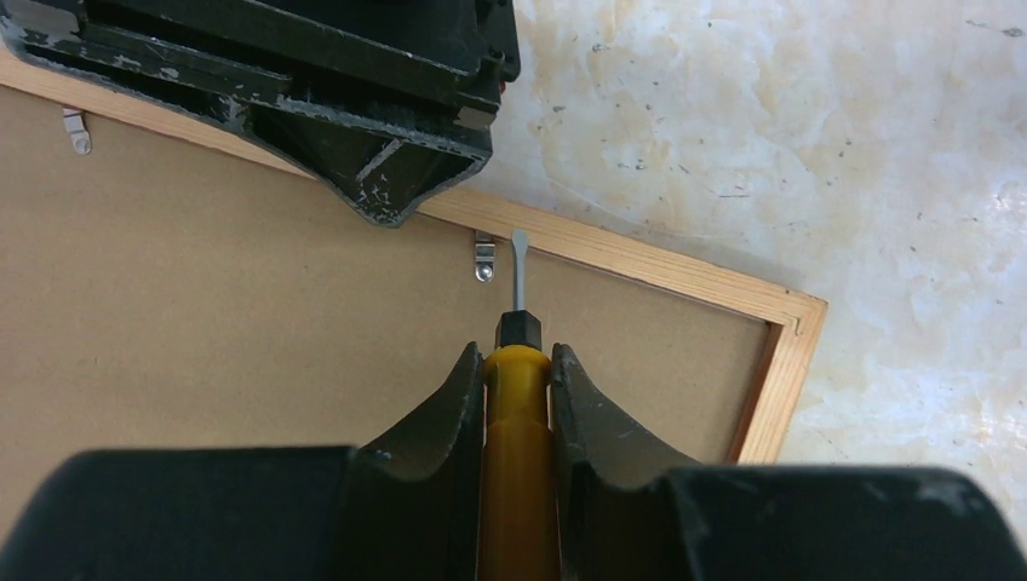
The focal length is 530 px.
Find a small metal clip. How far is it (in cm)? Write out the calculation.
Pixel: (482, 239)
Opposite edges: (485, 233), (485, 281)
Span in pixels = 281 − 233 = 48 px
True span ≈ 1.9 cm
Depth = focal length × true span ÷ span in pixels = 530 × 1.9 ÷ 48 = 21.0 cm
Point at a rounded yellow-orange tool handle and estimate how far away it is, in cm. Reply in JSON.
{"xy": [518, 487], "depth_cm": 10.1}
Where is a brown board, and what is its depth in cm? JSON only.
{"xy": [225, 320], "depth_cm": 21.6}
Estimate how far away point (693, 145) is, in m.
0.214
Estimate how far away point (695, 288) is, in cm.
20.0
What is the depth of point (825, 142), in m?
0.211
